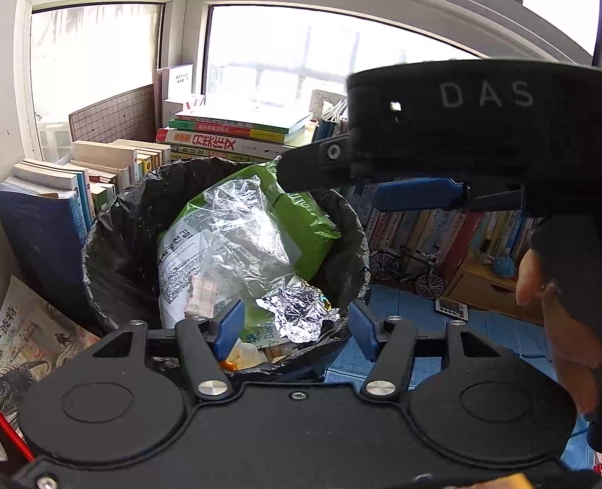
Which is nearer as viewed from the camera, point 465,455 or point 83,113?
point 465,455

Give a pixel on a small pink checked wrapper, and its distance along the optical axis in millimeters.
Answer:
(201, 297), 245 millimeters

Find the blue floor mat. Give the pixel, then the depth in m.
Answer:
[415, 309], 0.528 m

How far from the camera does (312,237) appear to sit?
316 mm

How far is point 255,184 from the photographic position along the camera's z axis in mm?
311

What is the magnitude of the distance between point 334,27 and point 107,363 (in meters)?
0.75

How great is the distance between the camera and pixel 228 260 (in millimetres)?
252

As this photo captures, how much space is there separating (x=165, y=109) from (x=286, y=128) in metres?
0.33

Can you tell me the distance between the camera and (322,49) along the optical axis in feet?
1.93

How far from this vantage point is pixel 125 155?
351 mm

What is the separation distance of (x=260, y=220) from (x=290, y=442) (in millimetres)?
251

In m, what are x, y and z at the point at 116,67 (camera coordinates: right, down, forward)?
(-0.397, -0.377, 0.431)

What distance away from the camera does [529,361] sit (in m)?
0.43

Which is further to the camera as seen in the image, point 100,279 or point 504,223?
point 504,223

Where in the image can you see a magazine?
(28, 339)

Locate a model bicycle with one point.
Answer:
(408,266)

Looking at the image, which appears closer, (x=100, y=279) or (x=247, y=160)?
(x=100, y=279)

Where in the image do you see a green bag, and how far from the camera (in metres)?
(300, 224), 0.325 metres

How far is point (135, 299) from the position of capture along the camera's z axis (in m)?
0.25

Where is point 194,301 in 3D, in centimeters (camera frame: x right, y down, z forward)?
(-9.4, 5.1, 24.0)

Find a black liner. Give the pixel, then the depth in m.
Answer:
[109,232], 0.239 m

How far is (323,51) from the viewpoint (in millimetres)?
591

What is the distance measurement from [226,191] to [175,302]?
0.12 meters
